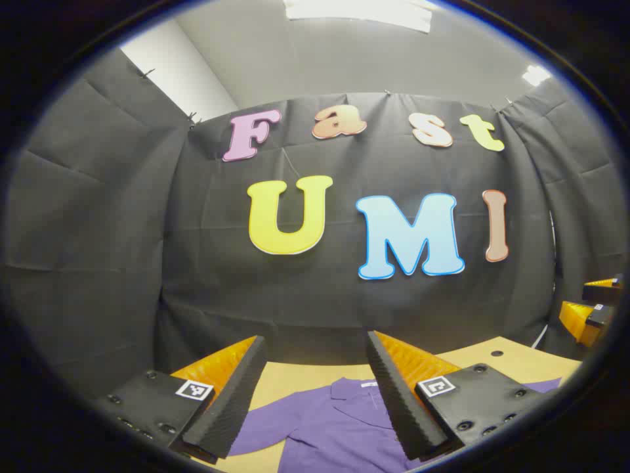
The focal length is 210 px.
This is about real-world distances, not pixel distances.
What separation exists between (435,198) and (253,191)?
750 mm

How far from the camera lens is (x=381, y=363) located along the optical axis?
0.099 m

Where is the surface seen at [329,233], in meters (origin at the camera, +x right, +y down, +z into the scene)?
(0.051, -0.012, 0.753)

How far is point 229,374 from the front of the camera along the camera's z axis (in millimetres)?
85

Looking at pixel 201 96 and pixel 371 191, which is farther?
pixel 201 96

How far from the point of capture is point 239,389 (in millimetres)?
77

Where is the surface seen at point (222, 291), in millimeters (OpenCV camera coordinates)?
(-374, 251, 767)

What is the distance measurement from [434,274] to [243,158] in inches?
40.53

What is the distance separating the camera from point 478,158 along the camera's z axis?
28.41 inches

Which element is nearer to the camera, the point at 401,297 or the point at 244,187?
the point at 401,297

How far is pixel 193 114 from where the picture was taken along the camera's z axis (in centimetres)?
113.5

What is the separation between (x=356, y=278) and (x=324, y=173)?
0.488 m

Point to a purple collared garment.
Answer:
(331,427)

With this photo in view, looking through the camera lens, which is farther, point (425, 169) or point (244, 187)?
point (244, 187)

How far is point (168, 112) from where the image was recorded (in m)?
0.867

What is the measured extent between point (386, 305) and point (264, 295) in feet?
1.439

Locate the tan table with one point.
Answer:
(302,378)

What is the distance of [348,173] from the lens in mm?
812

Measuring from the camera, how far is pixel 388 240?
2.285ft
